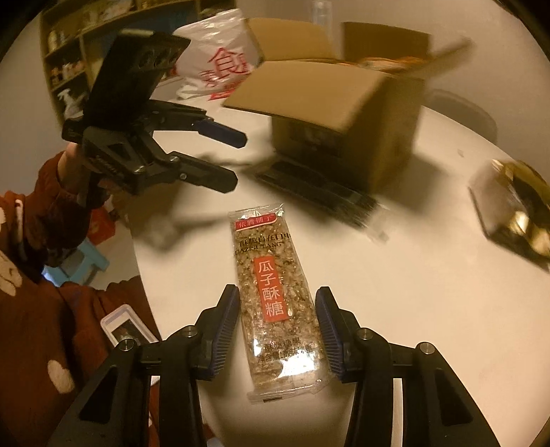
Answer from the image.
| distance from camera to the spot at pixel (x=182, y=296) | 0.135 meters. |
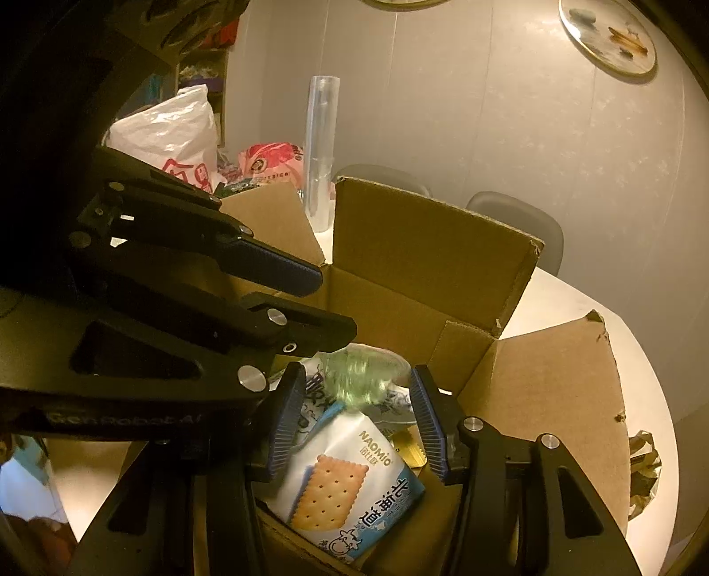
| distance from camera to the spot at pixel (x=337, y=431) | 0.115 meters. |
